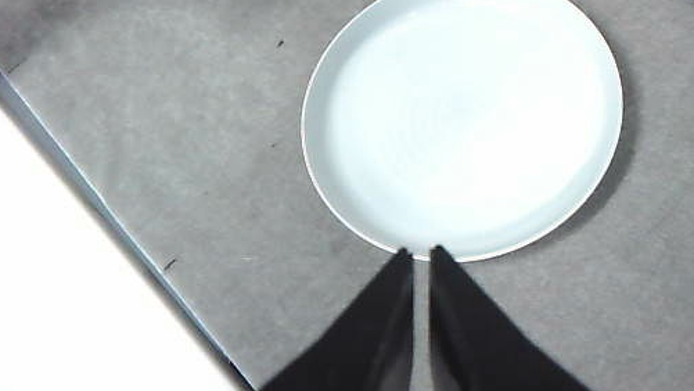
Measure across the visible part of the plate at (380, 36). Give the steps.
Actual size ≈ 18.5 cm
Edges: (305, 94), (619, 135)
Size in pixels = √((619 - 305)² + (135 - 94)²) = 317 px
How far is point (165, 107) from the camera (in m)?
0.42
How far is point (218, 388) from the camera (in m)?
0.33
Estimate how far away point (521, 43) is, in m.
0.38
